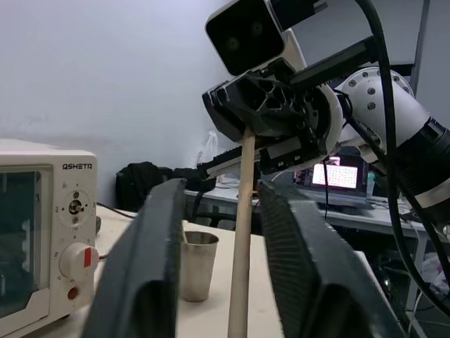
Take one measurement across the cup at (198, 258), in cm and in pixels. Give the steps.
True span ≈ 10.4 cm
Endpoints: (194, 302), (202, 231)
Span in the image = √((202 - 194)² + (302 - 231)²) = 71 px
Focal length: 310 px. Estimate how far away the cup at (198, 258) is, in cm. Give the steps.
Depth = focal length · true span / span in the image = 310 · 10.4 / 71 = 45.4 cm
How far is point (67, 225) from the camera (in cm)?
33.5
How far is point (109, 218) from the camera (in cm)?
78.5
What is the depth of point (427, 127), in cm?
25.8
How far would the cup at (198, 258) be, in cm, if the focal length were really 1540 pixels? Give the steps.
Depth = focal length · true span / span in the image = 1540 · 10.4 / 71 = 225.6 cm
